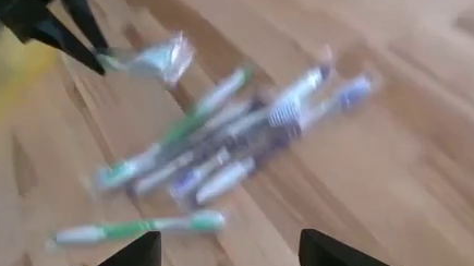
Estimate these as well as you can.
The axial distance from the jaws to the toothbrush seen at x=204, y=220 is 176 mm.
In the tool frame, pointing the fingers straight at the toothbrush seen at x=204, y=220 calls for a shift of 9 mm left and 82 mm down.
